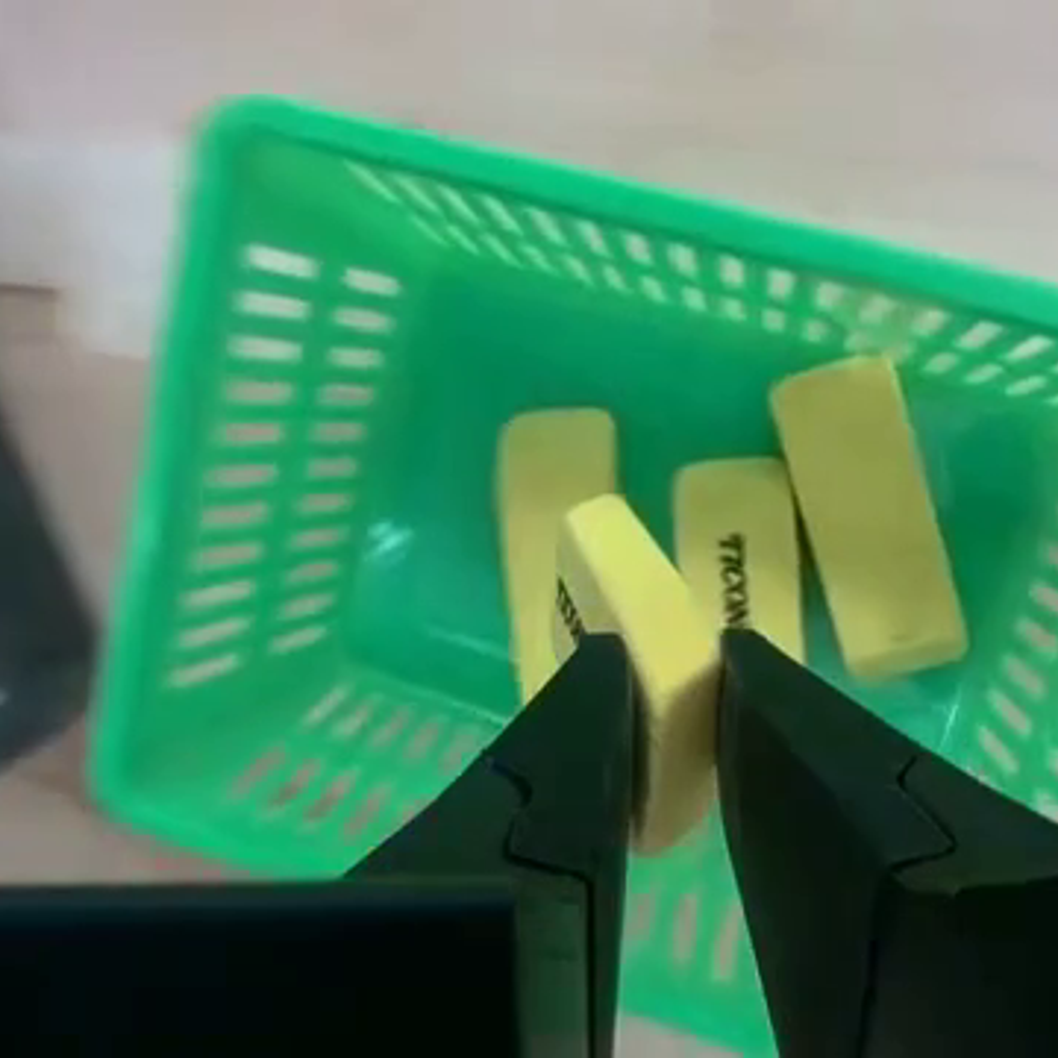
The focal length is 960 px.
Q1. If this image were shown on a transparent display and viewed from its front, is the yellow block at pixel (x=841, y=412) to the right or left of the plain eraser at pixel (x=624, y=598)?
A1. right

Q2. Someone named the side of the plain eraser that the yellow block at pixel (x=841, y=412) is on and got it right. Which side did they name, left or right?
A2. right

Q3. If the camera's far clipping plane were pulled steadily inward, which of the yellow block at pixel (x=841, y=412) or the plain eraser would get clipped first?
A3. the yellow block

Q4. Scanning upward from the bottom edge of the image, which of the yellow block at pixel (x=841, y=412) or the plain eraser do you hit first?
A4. the plain eraser

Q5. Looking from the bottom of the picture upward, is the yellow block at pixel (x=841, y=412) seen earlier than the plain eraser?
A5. no

